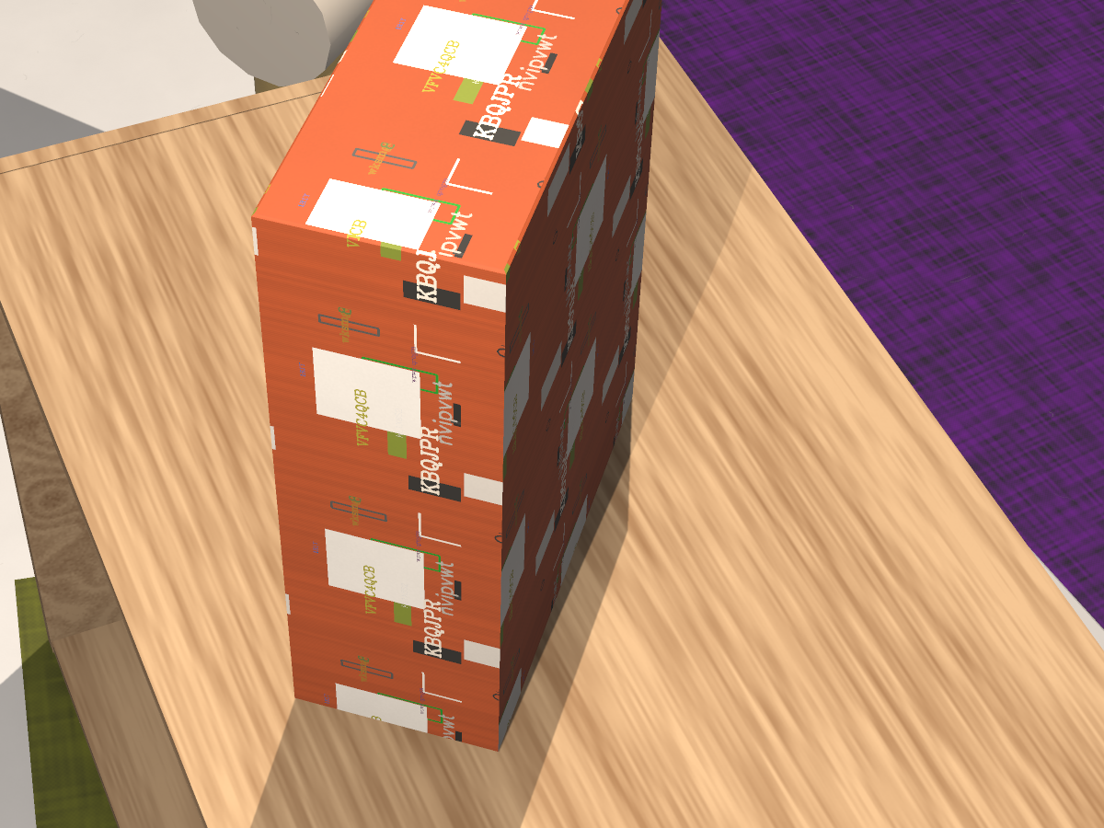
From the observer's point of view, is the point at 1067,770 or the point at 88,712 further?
the point at 88,712

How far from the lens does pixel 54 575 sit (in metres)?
1.08

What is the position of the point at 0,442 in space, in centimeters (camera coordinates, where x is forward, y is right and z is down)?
(120.5, -27.7, 1.5)

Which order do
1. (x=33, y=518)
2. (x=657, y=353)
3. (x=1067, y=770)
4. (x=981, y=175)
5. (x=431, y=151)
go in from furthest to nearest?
(x=981, y=175) → (x=33, y=518) → (x=657, y=353) → (x=1067, y=770) → (x=431, y=151)

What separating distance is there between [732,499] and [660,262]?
116 mm

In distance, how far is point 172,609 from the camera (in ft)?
2.52

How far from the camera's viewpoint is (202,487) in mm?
804

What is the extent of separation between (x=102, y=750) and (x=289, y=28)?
372 millimetres

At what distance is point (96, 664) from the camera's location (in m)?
1.10

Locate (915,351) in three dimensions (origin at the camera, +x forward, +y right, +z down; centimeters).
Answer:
(217.8, 33.1, -5.6)

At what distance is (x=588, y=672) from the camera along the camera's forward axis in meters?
0.76

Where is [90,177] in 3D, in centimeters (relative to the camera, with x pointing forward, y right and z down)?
(90.7, -17.4, -9.0)

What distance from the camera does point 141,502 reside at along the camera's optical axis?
0.80 meters

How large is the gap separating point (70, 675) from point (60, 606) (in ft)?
0.10

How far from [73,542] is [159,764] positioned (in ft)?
0.35

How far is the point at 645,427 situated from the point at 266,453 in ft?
0.43

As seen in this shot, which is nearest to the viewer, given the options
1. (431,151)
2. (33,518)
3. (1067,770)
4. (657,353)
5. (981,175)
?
(431,151)

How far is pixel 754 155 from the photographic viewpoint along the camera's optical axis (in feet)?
7.72

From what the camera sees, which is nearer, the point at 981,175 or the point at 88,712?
the point at 88,712

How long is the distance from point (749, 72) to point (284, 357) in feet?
6.10

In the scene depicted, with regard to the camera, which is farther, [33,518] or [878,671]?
[33,518]

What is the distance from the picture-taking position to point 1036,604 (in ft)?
2.56

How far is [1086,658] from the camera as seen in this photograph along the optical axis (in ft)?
2.51
